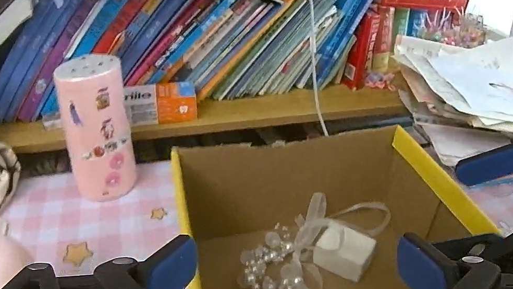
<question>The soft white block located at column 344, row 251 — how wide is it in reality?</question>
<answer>It measures about 5.6 centimeters.</answer>
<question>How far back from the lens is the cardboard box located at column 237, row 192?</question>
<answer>I'd say 38.3 centimeters.</answer>
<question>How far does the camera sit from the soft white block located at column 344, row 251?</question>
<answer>The depth is 37.3 centimeters.</answer>
